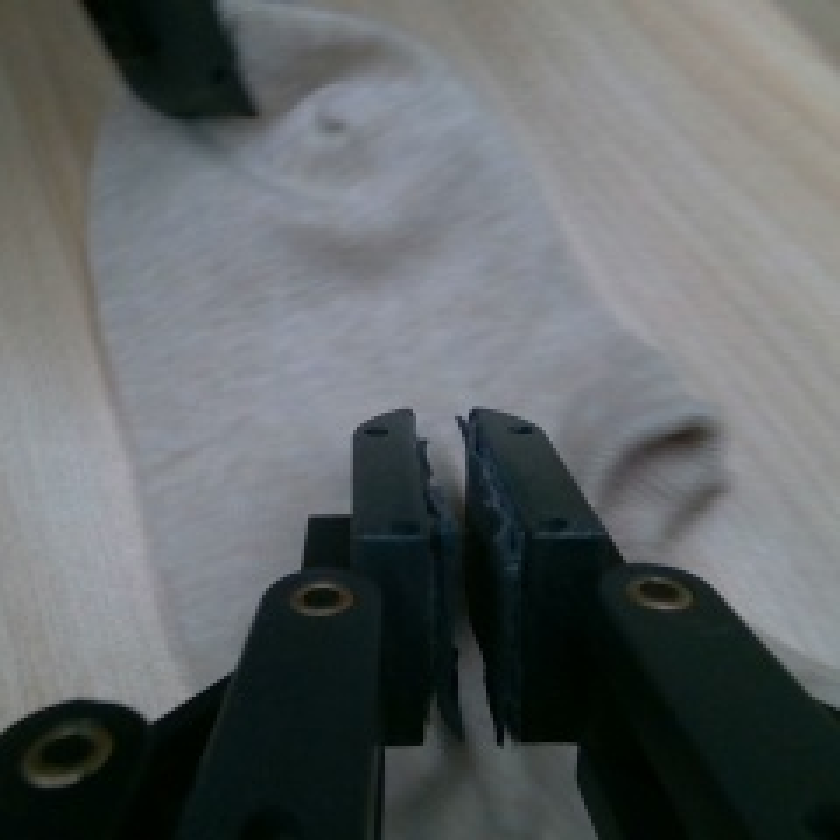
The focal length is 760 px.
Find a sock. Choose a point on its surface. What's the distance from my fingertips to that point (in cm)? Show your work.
Where the fingertips would meet: pixel (437, 464), depth ≈ 11.2 cm
Sock: pixel (337, 285), depth ≈ 13.3 cm
Ahead = object depth - fingertip depth = 13.3 - 11.2 = 2.1 cm
Right of the fingertips ≈ -1.6 cm
Down from the fingertips ≈ -3.0 cm
Total distance = sqrt(ahead^2 + right^2 + down^2) = sqrt(2.1^2 + (-1.6)^2 + (-3.0)^2) = 4.0 cm
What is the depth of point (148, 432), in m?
0.131
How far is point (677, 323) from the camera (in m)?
0.133
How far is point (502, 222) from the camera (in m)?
0.132
